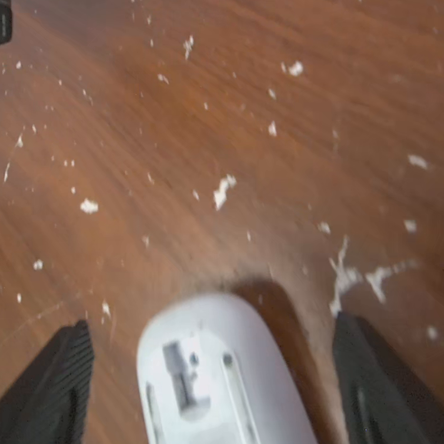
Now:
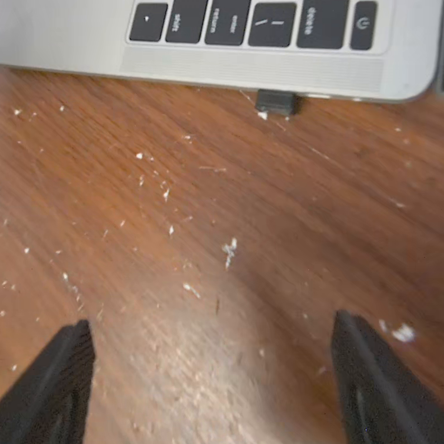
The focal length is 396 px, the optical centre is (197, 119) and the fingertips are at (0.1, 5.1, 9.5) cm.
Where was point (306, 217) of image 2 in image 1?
[238, 9]
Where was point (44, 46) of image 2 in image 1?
out of view
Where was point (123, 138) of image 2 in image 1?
out of view
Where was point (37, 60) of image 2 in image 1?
out of view
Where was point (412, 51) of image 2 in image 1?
out of view
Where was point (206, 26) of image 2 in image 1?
out of view
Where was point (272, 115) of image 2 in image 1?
out of view
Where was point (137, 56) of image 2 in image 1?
out of view
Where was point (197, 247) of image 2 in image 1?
[168, 50]
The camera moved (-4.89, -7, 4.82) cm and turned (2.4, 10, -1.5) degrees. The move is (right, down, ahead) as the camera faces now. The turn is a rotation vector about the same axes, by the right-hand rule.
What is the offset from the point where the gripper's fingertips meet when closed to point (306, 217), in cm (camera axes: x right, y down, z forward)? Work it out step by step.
Match in image 1: (238, 9)
Lens distortion: small, but non-square pixels can throw off triangulation
Estimated depth ≈ 13.4 cm
Right of the camera ≈ 3.7 cm
Down from the camera ≈ 3.1 cm
Offset = (right, down, depth) - fingertips = (3.7, 3.1, 13.4) - (0.1, 5.1, 9.5) = (3.6, -2.0, 3.9) cm
Is that point where the fingertips would close? no
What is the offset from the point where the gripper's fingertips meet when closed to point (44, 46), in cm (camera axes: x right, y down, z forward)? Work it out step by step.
Match in image 1: out of view, so can't triangulate
Estimated depth ≈ 19.7 cm
Right of the camera ≈ -7.7 cm
Down from the camera ≈ -3.4 cm
Offset = (right, down, depth) - fingertips = (-7.7, -3.4, 19.7) - (0.1, 5.1, 9.5) = (-7.8, -8.5, 10.2) cm
Is that point where the fingertips would close? no
